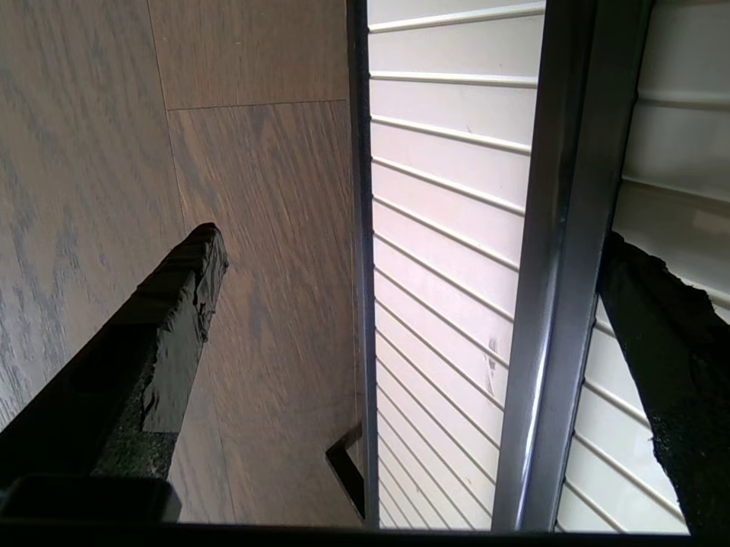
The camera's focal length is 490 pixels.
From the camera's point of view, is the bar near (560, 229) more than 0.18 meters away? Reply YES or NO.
NO.

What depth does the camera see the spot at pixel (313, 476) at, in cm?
The spot at pixel (313, 476) sits about 48.7 centimeters away.

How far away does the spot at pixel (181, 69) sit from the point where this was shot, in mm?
314 millimeters or so.

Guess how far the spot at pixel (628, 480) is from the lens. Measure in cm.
It's about 14.0 centimeters away.

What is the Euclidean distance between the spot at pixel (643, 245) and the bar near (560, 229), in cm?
About 2.1 centimeters.

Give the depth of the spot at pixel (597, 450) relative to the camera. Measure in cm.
Close to 14.8 centimeters.

